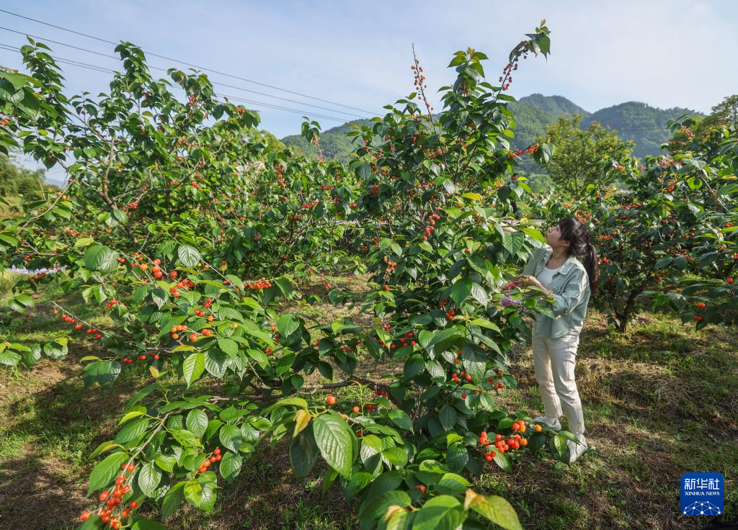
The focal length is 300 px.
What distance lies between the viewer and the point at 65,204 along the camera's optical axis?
8.48 feet

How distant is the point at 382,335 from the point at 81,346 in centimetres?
663

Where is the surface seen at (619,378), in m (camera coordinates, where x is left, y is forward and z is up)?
(-3.27, 3.97, -1.48)

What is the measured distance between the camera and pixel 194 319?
1.72 meters

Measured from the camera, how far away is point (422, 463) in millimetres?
1299

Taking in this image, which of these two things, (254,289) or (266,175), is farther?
(266,175)

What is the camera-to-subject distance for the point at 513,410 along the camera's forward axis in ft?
11.7

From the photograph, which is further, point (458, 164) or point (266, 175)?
point (266, 175)

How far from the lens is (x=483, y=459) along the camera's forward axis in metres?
1.82

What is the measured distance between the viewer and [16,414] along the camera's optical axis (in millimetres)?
3984

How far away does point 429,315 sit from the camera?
1957 mm

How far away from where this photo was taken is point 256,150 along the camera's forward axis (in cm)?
474

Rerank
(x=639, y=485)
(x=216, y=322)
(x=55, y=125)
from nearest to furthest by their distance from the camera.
(x=216, y=322)
(x=639, y=485)
(x=55, y=125)

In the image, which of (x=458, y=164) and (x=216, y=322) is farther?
(x=458, y=164)

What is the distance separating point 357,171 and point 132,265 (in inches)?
73.6

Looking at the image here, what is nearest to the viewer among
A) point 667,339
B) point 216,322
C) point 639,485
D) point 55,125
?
point 216,322

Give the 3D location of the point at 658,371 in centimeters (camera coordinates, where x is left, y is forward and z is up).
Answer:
(-380, 399, -140)

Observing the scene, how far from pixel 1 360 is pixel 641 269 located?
6762mm

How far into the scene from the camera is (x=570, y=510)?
96.2 inches

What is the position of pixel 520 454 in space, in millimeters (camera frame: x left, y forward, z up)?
(-1428, 2861, -1788)

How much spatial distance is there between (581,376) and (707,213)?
2324 mm

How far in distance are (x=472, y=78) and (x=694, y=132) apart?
5604 millimetres

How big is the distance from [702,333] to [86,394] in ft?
30.9
